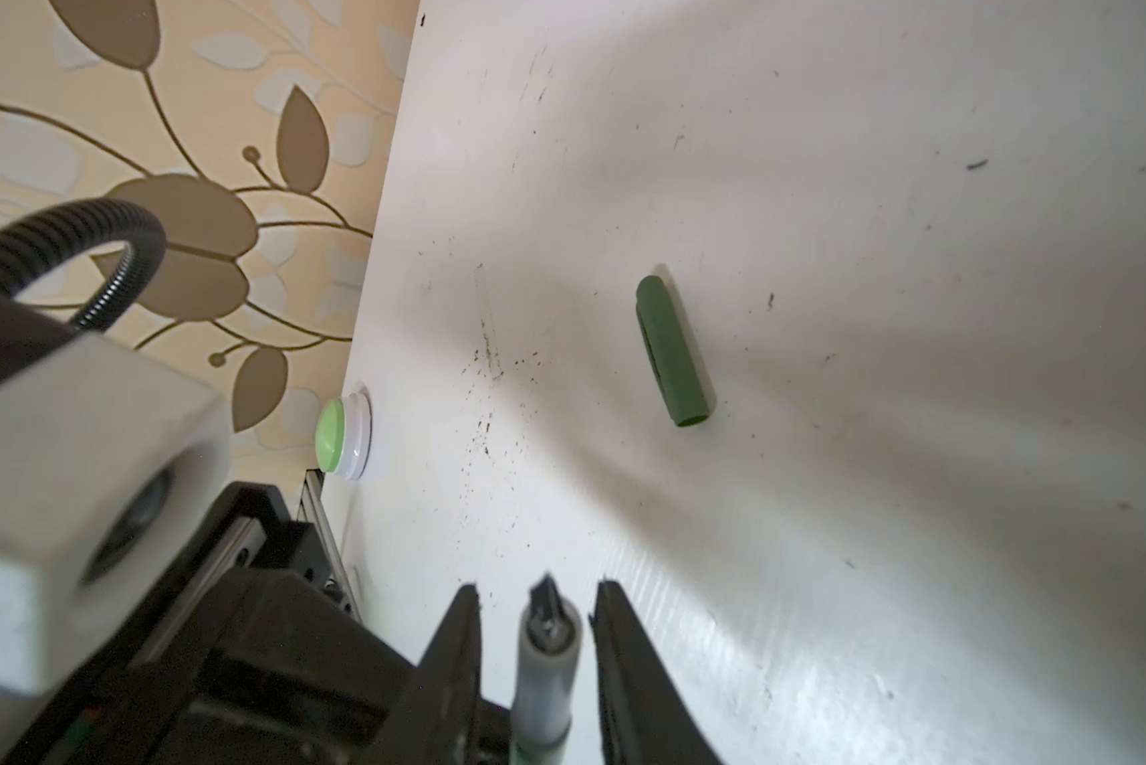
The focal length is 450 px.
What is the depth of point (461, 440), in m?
0.311
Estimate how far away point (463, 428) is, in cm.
31.1
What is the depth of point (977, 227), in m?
0.115
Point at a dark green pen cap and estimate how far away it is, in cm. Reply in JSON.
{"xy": [654, 308], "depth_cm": 18.1}
